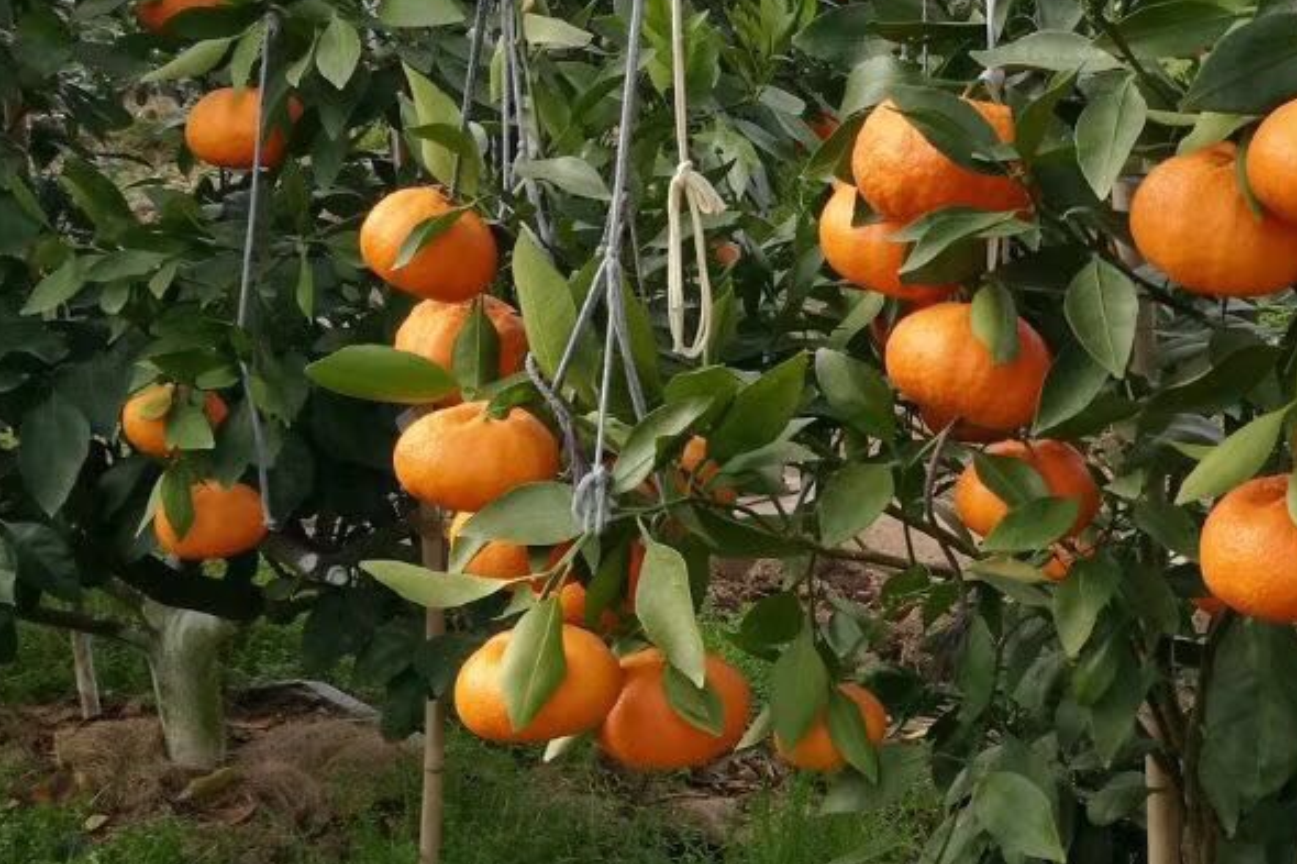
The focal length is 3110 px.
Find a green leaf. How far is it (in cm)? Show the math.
Location: (1256, 717)
Opposite edges: (1232, 827), (1273, 625)
Span in the image = √((1273 - 1232)² + (827 - 625)²) = 206 px
Real span ≈ 9.2 cm
Depth = focal length × real span / span in the image = 3110 × 9.2 / 206 = 138.9 cm
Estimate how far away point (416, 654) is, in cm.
211.4
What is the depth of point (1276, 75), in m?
1.089
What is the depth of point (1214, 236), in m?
1.107
